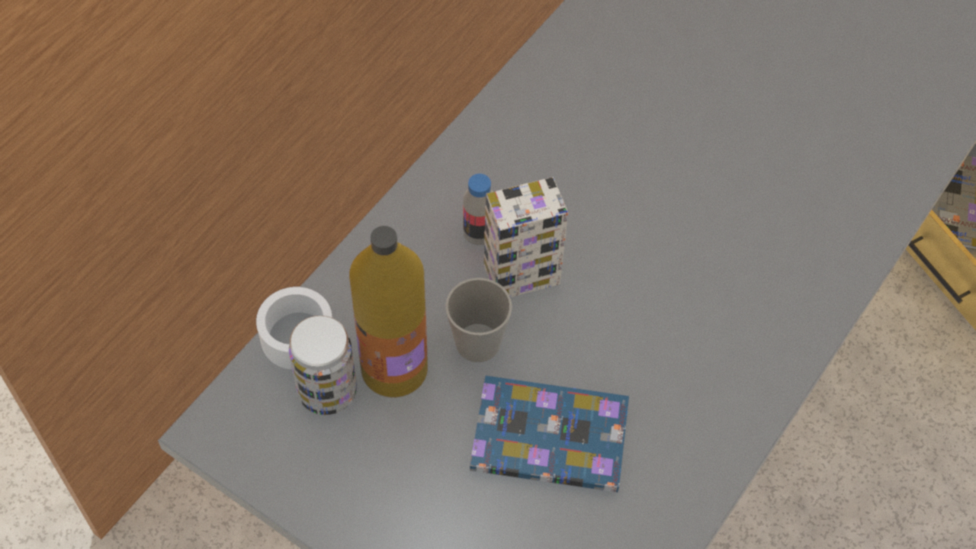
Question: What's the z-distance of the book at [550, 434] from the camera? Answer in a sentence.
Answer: The book at [550, 434] has a depth from the camera of 1.79 m.

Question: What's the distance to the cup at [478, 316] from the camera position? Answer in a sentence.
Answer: Looking through the camera, the cup at [478, 316] is about 1.87 m away.

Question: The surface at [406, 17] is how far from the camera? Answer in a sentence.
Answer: The surface at [406, 17] lies at roughly 2.52 m from the camera.

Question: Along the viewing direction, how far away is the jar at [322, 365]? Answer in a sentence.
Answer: The depth of the jar at [322, 365] is 1.70 m.

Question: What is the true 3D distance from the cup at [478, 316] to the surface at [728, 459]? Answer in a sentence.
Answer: The actual distance between the cup at [478, 316] and the surface at [728, 459] is close to 0.37 m.

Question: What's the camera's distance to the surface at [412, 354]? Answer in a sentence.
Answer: The range from the camera to the surface at [412, 354] is 1.75 m.

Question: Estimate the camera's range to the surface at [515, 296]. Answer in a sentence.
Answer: Measured from the camera, the surface at [515, 296] is 1.91 m away.

